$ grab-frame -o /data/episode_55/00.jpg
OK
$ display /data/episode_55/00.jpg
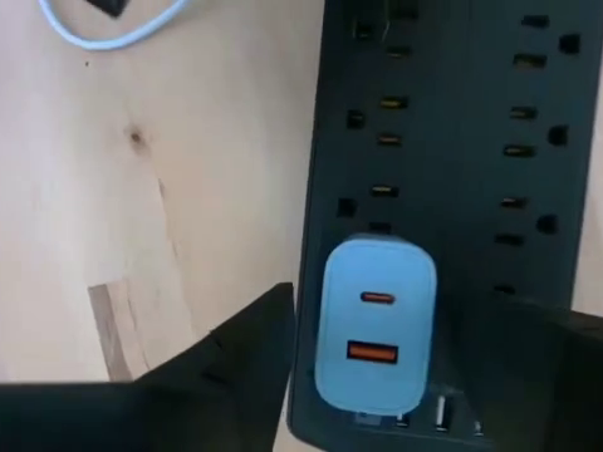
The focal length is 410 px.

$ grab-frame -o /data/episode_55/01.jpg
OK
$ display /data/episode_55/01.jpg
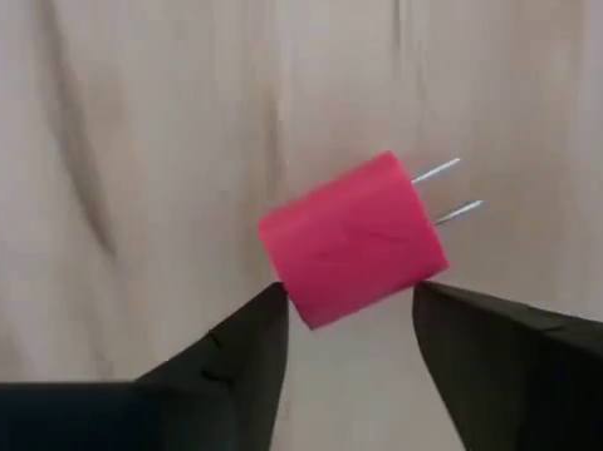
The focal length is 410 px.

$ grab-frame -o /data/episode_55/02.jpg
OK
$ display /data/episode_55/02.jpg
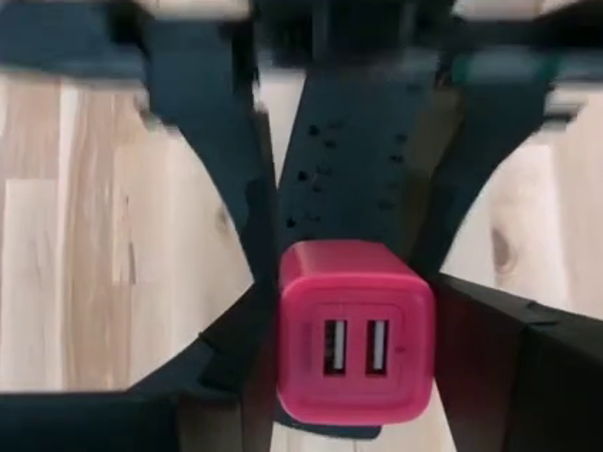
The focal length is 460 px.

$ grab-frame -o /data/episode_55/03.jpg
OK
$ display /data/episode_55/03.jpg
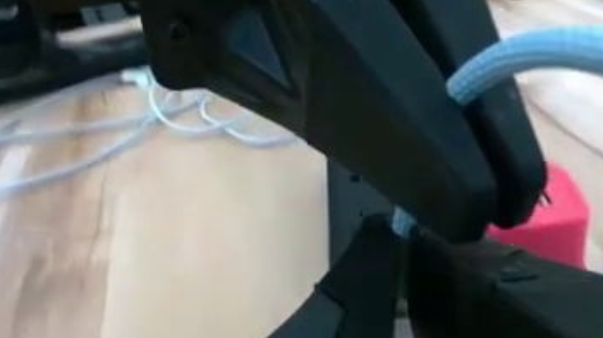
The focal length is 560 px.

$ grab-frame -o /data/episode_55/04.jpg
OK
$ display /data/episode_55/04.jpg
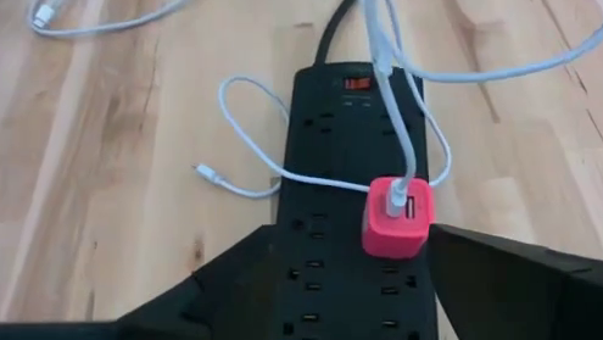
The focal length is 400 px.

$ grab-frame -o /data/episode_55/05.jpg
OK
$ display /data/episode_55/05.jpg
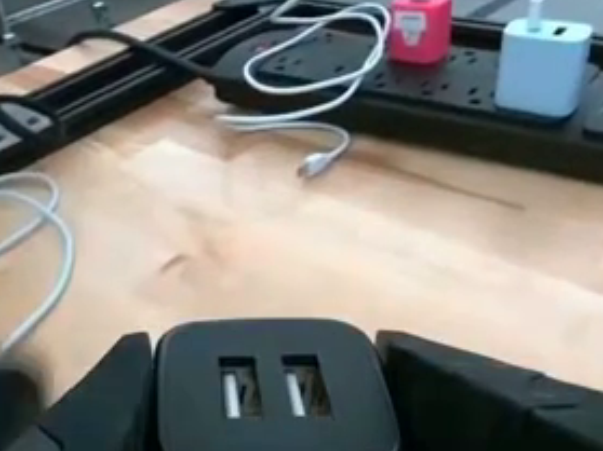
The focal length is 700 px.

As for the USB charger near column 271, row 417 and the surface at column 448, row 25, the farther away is the surface at column 448, row 25.
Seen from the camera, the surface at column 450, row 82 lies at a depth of 18 inches.
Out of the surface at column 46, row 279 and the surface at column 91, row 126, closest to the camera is the surface at column 46, row 279.
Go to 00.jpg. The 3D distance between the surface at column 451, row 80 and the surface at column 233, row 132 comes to 3 inches.
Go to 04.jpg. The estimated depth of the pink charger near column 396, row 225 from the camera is 8 inches.
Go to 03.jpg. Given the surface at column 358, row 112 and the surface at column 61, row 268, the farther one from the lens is the surface at column 61, row 268.
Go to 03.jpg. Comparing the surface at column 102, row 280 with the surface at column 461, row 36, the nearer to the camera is the surface at column 461, row 36.
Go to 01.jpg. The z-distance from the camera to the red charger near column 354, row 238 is 3 inches.
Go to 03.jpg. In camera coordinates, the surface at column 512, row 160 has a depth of 3 inches.
